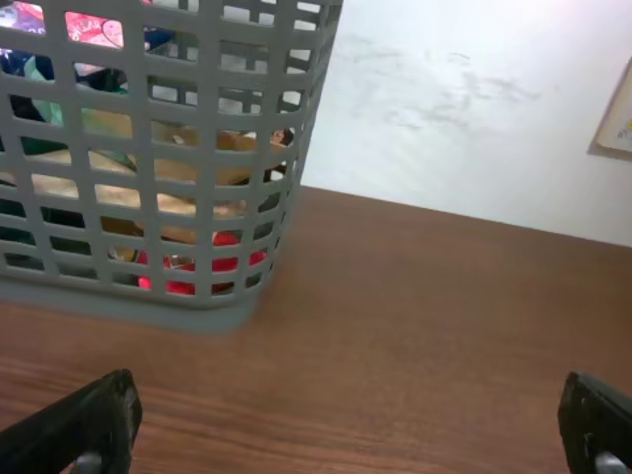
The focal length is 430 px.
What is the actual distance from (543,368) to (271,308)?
0.246m

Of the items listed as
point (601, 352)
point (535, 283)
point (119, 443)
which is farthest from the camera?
point (535, 283)

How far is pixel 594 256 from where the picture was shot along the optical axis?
569 mm

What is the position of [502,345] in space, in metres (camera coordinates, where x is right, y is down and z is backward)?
(0.172, 0.100, -0.381)

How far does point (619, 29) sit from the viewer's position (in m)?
0.476

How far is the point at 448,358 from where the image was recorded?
35.9cm

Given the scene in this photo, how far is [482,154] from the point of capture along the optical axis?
22.49 inches

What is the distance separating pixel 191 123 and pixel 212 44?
44 mm

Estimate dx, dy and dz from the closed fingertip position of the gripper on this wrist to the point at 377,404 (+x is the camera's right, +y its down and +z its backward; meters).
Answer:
(0.037, 0.088, -0.214)

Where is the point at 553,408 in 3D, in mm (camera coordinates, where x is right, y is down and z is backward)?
(189, 137, -323)

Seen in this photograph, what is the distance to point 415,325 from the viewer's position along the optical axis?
0.389 metres

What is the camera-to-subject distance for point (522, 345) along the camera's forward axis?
384mm

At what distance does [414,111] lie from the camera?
55.3 centimetres

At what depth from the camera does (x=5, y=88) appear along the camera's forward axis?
0.234m

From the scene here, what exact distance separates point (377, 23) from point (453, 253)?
0.966 feet

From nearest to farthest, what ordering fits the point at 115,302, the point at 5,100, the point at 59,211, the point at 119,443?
1. the point at 119,443
2. the point at 5,100
3. the point at 59,211
4. the point at 115,302

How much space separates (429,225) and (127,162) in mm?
412

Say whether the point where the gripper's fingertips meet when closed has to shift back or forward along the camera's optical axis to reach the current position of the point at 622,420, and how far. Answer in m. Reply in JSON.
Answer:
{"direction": "back", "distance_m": 0.025}

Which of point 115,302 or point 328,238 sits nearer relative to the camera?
point 115,302

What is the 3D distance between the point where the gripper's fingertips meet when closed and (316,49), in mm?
199

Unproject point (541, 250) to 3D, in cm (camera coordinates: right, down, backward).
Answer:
(30.8, 1.9, -55.7)

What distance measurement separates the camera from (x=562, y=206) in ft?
1.950

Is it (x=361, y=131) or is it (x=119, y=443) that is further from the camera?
(x=361, y=131)

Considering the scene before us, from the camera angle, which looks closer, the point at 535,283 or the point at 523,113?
the point at 535,283

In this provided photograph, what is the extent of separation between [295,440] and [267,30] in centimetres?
24.3

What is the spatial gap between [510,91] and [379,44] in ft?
0.582

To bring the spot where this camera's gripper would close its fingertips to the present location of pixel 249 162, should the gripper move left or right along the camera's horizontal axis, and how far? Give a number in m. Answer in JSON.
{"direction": "left", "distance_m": 0.046}
